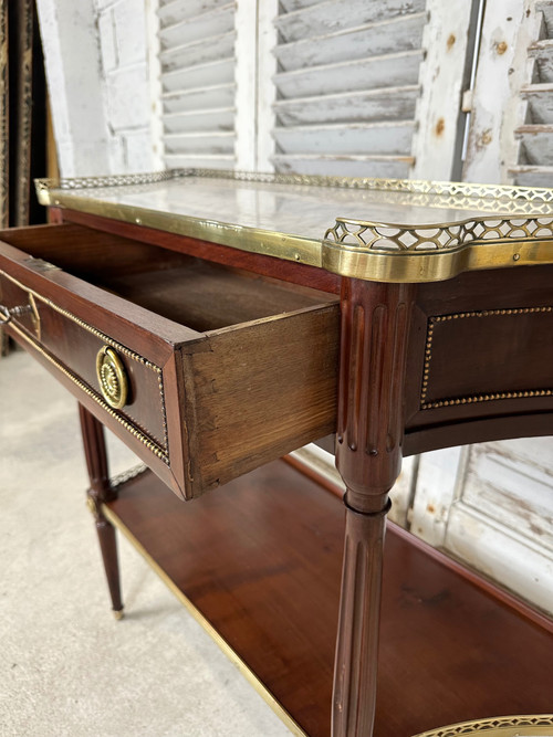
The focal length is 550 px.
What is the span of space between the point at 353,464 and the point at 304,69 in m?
0.95

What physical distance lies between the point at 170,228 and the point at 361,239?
0.33 metres

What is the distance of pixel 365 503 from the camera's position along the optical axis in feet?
1.70

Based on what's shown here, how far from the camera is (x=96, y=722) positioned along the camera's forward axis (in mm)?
931

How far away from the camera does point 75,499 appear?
156 centimetres

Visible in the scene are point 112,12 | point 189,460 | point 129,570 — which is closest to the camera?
point 189,460

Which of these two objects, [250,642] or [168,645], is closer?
[250,642]

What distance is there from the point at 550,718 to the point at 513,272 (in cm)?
58

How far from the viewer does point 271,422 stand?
0.46 meters

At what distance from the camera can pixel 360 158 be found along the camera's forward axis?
108cm

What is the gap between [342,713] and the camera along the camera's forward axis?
1.87ft

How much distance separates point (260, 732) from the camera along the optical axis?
92 cm

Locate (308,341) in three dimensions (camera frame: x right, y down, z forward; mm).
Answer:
(26, -22, 458)

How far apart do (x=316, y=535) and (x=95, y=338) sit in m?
0.69

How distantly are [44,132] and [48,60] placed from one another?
50 cm

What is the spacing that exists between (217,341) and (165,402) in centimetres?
7

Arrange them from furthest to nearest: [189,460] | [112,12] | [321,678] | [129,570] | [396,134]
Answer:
1. [112,12]
2. [129,570]
3. [396,134]
4. [321,678]
5. [189,460]

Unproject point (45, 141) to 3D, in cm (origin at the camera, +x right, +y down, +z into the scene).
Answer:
(-105, -103, 247)

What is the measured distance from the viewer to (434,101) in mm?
931

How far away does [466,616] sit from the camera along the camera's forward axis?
864 millimetres

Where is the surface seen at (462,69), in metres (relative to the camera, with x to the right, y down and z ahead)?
(0.30, -0.48, 0.88)

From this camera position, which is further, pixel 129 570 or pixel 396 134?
pixel 129 570

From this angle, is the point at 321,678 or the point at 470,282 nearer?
the point at 470,282
